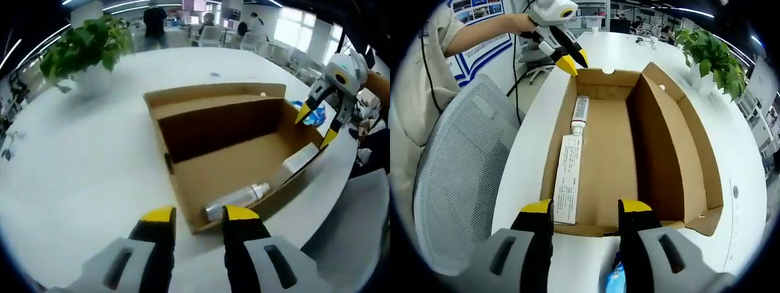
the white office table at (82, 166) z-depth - 22.6 centimetres
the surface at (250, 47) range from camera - 251.4 centimetres
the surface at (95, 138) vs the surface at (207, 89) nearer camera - the surface at (95, 138)
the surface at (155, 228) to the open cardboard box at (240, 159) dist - 21.7 centimetres
